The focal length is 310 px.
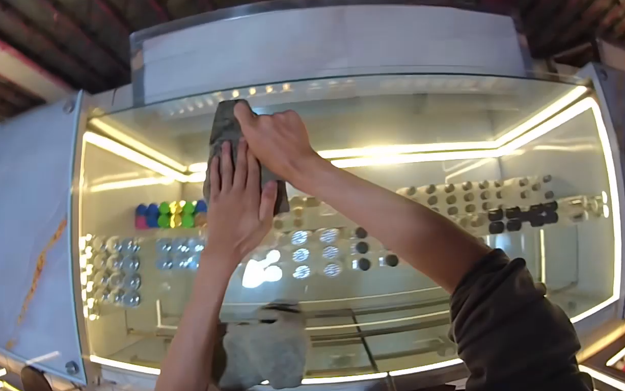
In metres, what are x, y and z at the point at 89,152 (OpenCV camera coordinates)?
(-0.570, -0.114, 0.655)

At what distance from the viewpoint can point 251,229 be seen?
0.40 metres

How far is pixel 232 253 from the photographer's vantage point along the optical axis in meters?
0.39

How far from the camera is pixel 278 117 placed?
0.40 meters

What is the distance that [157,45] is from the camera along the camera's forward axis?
0.69m

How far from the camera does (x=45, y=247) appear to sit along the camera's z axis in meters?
0.39

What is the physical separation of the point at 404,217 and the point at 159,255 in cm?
41.9

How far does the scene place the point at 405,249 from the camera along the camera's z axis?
1.163ft

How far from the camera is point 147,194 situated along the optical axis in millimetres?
759

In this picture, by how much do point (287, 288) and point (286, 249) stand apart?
1.163 ft

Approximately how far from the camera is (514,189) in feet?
2.31

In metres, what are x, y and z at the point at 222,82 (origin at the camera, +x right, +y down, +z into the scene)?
(-0.213, -0.277, 0.710)

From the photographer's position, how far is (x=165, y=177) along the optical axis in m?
0.89

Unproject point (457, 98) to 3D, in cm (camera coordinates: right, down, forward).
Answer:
(50.3, -31.7, 94.8)
